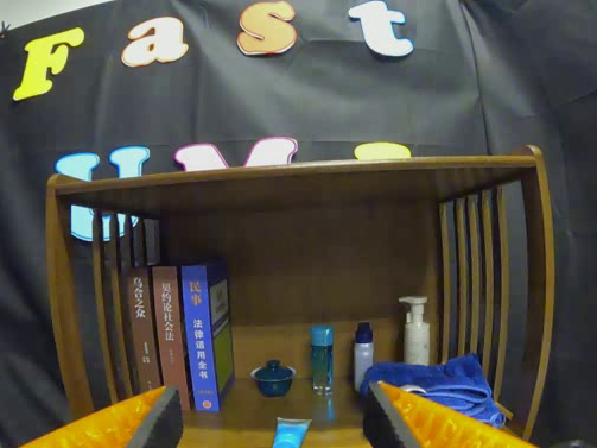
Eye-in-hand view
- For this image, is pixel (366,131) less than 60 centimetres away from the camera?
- No.
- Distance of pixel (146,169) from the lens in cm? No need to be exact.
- About 105 centimetres.
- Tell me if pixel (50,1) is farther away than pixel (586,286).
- Yes.
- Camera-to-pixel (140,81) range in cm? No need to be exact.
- About 108 centimetres.
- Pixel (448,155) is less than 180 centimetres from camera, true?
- Yes.
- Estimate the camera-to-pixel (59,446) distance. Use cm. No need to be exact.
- About 8 centimetres.
